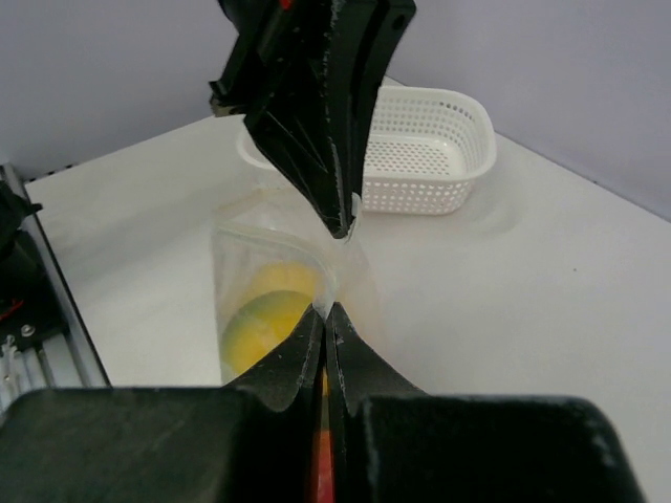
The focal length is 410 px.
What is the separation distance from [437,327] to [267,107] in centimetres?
33.4

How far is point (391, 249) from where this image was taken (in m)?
0.54

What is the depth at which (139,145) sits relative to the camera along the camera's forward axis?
717mm

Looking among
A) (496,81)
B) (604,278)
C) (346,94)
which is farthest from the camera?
(496,81)

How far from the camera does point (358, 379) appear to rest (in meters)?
0.08

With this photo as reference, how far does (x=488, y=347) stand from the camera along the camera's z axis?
44.6cm

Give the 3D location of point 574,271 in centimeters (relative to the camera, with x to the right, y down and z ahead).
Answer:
(30.1, 2.1, 51.4)

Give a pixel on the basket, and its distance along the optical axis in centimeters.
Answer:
(430, 147), 69.3 centimeters

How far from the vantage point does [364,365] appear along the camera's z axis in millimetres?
92

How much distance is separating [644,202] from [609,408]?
0.36 m

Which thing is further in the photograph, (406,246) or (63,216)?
(63,216)

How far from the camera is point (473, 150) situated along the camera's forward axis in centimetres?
61.6

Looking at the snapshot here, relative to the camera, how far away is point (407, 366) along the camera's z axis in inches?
17.08

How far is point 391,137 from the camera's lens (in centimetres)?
70.6

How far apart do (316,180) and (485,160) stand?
0.38m

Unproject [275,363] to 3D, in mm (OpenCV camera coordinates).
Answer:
(-13, 24, 91)

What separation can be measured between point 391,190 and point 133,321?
0.35m

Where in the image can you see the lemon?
[262,325]

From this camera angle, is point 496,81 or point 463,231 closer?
point 463,231
